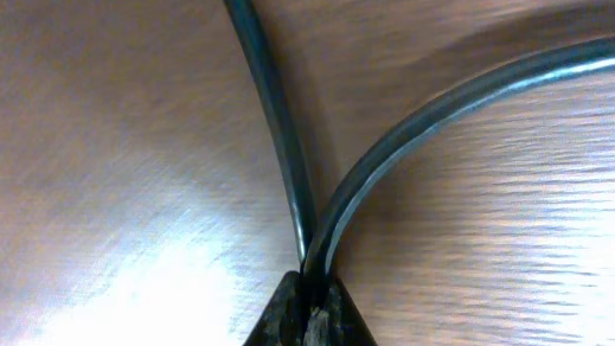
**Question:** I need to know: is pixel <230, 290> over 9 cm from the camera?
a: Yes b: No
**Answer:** a

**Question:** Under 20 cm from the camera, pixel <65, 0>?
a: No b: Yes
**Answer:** b

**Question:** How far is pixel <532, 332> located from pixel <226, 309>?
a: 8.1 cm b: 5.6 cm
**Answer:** a

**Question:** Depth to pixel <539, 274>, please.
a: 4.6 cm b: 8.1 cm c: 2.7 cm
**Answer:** b

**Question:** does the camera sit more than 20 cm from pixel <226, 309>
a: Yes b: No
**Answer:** b

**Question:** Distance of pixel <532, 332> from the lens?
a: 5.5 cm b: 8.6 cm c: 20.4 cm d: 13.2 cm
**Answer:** b

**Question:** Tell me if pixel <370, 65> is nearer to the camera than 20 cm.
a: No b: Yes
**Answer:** b

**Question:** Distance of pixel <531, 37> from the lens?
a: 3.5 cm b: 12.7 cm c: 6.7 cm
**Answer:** c

